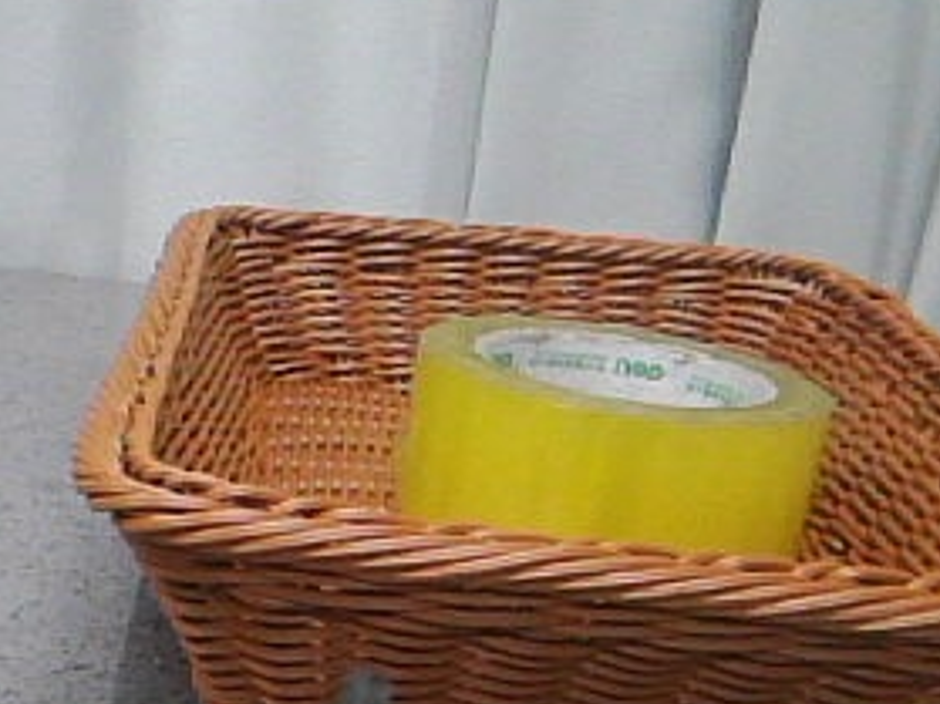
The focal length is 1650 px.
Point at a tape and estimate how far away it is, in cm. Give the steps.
Pixel: (577, 429)
Opposite edges: (413, 409), (821, 459)
Apparent span = √((821 − 413)² + (459 − 409)²) = 411 px
Real span ≈ 10.5 cm
Depth = focal length × real span ÷ apparent span = 1650 × 10.5 ÷ 411 = 42.2 cm
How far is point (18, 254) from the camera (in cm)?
78.4
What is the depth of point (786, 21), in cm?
72.8
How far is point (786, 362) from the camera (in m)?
0.588
